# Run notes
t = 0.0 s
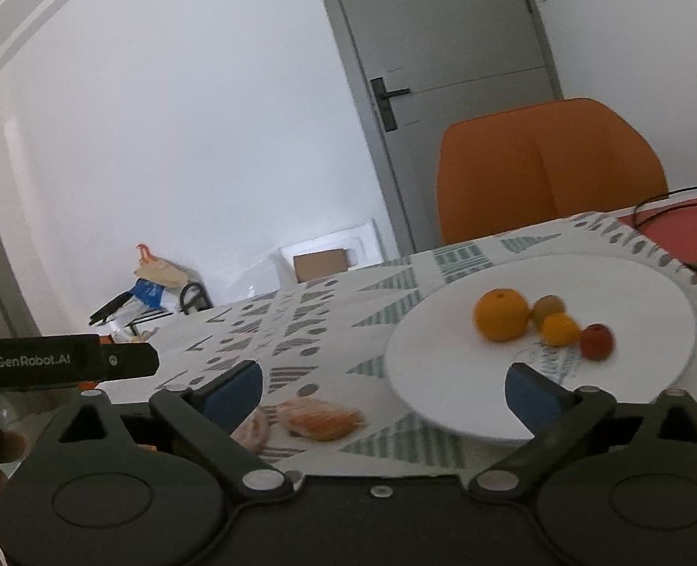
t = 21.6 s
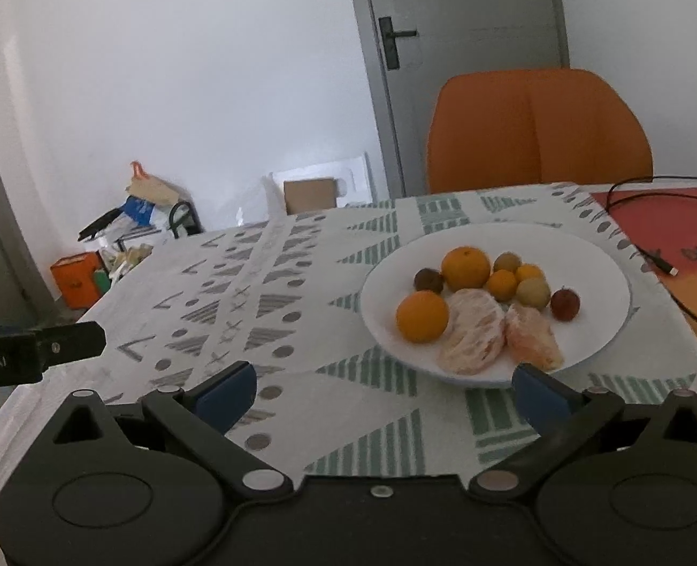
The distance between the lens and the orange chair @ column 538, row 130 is 72.6 cm.
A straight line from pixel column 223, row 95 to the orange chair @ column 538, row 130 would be 150.0 cm long.
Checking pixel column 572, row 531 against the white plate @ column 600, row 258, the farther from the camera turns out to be the white plate @ column 600, row 258.
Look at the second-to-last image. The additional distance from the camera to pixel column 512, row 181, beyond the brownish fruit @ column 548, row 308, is 44.7 cm.
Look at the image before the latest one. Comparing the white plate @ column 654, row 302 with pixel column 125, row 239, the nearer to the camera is the white plate @ column 654, row 302.
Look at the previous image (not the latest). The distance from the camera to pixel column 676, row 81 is 66.7 cm.
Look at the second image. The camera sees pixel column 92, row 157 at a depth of 192.0 cm.
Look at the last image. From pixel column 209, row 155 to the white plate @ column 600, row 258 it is 191.4 cm.
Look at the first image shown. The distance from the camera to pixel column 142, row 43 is 159.6 cm.
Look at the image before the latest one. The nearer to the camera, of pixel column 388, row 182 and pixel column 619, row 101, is pixel column 619, row 101.
